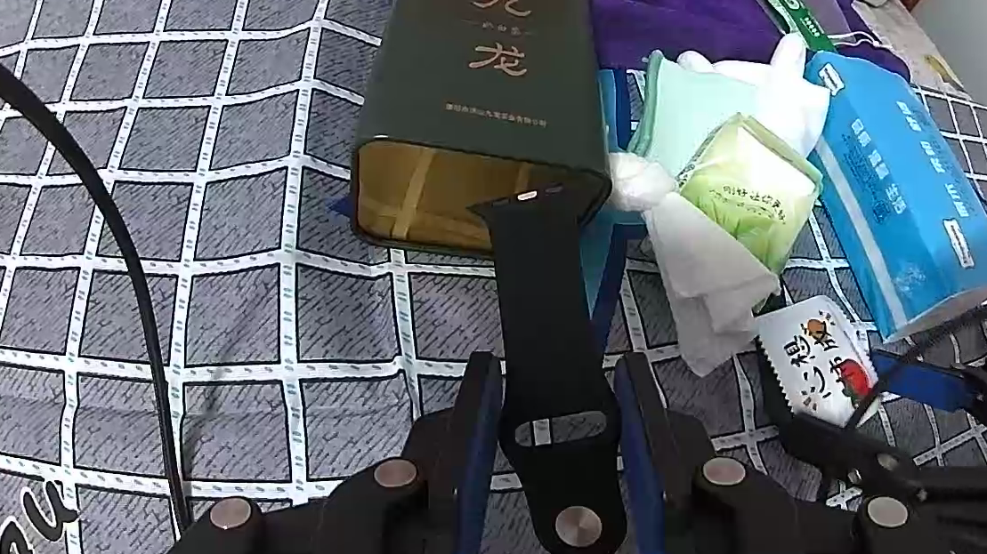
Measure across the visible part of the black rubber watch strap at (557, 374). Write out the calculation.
Real span ≈ 2.1 cm
Opposite edges: (506, 380), (604, 370)
Span in the image = sqrt((604 - 506)^2 + (380 - 370)^2) = 99 px
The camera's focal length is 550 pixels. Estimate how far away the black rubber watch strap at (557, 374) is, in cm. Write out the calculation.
Distance from the camera = focal length * real span / span in the image = 550 * 2.1 / 99 = 11.7 cm
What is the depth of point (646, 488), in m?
0.08
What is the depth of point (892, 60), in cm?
34.4
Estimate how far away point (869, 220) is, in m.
0.25
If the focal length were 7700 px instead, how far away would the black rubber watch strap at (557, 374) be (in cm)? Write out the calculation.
Distance from the camera = focal length * real span / span in the image = 7700 * 2.1 / 99 = 163.3 cm
